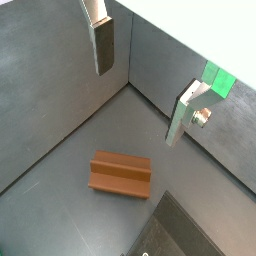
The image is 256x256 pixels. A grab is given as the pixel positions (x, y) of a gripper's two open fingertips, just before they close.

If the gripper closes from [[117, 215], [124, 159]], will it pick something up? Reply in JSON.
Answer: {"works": true}

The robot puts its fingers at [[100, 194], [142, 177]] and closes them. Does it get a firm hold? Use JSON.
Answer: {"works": false, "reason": "too_narrow"}

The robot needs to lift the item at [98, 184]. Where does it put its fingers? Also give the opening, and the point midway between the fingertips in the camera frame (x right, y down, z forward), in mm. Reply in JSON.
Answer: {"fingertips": [[113, 157], [125, 216]], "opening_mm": 83, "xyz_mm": [-11, 72, 272]}

